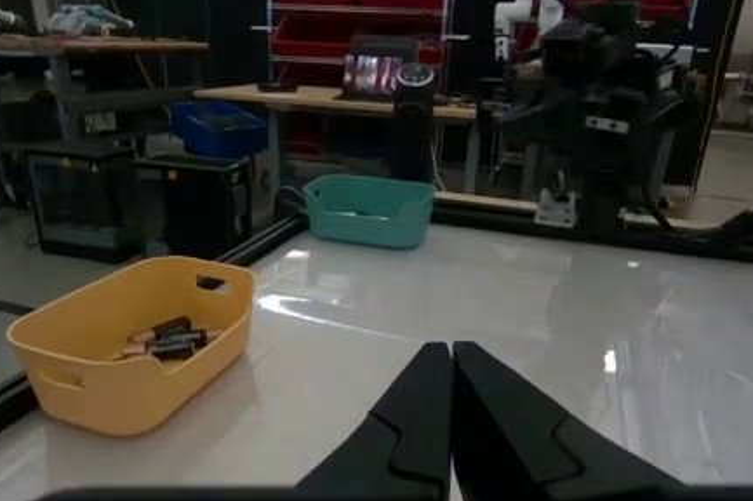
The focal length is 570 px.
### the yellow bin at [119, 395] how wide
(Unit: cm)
Something like 15.8 cm.

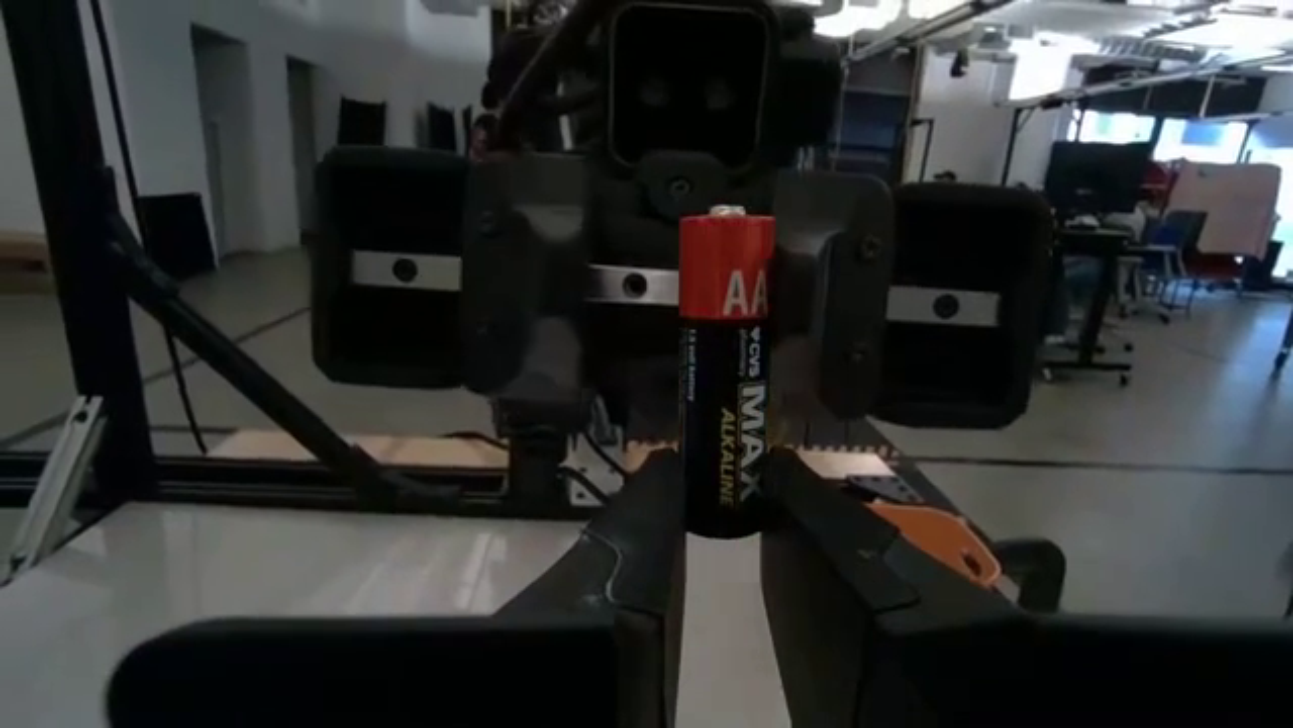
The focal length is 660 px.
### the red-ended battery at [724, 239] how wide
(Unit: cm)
Something like 1.4 cm.

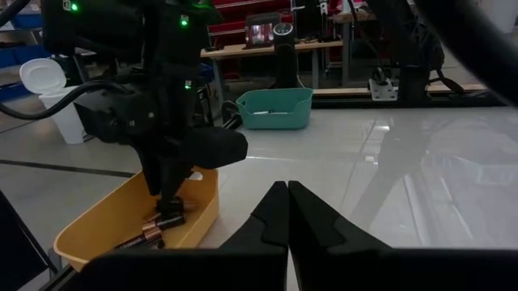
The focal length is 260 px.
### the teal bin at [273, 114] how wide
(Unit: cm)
Something like 14.5 cm.

